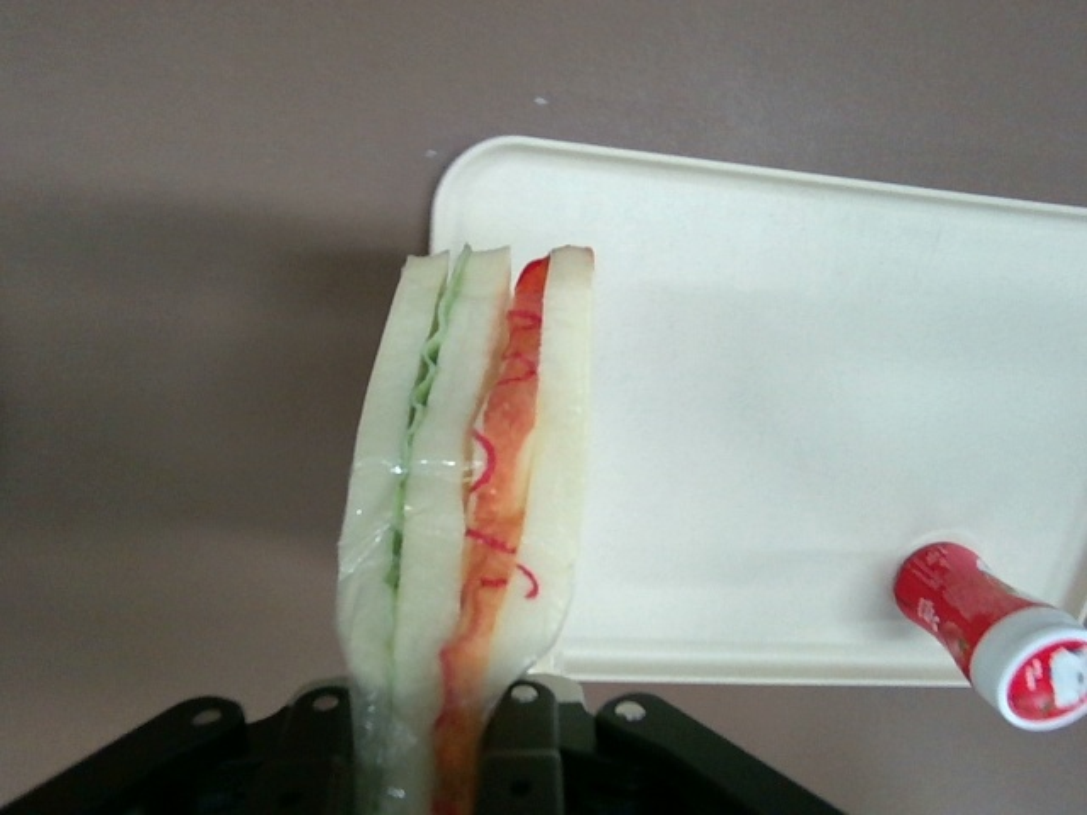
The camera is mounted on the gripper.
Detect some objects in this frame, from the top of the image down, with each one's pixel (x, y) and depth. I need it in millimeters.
1. white tray: [802, 382]; 322 mm
2. red bottle: [1026, 656]; 284 mm

